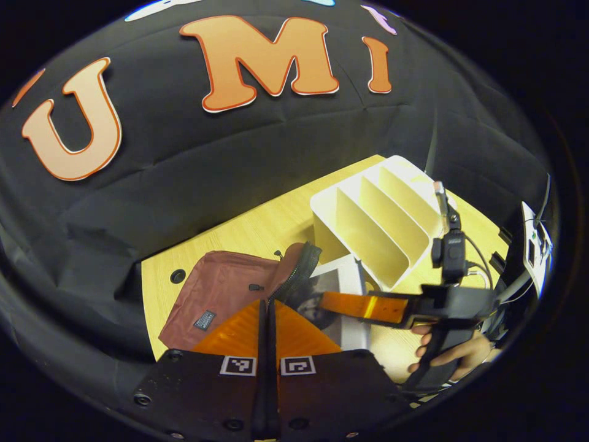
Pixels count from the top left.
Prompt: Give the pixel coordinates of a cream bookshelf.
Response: <378, 227>

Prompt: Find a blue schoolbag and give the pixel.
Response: not visible

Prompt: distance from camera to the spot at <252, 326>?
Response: 9.6 cm

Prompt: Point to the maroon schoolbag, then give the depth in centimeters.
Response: <221, 288>, 36.9 cm

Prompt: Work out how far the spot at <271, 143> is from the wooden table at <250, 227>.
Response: 30.2 cm

